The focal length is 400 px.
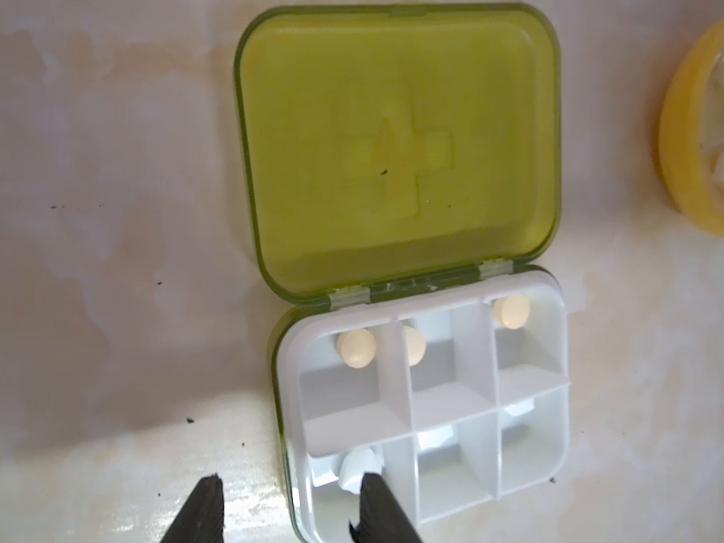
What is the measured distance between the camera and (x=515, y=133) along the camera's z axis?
140 millimetres

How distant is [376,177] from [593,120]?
0.09m

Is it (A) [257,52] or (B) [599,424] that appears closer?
(A) [257,52]

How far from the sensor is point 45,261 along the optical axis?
8.6 cm

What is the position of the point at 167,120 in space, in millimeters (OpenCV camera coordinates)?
(-50, -37, 96)

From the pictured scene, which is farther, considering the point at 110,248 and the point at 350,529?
the point at 350,529

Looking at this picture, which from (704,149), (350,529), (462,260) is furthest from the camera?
(704,149)

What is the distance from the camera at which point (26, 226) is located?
84 millimetres

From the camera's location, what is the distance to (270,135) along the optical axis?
10.6cm

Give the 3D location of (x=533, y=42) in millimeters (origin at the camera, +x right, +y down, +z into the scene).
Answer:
(51, -66, 138)

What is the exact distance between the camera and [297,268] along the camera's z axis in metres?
0.11

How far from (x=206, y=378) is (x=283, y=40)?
0.09 m

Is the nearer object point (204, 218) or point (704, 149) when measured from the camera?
point (204, 218)

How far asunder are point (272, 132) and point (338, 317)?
1.98 inches

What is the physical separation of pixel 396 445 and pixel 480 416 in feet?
0.09

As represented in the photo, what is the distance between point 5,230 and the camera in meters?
0.08

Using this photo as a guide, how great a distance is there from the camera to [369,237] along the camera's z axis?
12.3cm

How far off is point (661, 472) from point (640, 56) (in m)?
0.15

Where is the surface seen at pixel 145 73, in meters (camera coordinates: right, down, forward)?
(-0.055, -0.047, 0.093)

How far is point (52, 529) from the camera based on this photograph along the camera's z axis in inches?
3.60

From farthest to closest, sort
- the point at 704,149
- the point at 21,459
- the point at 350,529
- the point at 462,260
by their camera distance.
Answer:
the point at 704,149, the point at 462,260, the point at 350,529, the point at 21,459

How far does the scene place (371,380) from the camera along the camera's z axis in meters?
0.13
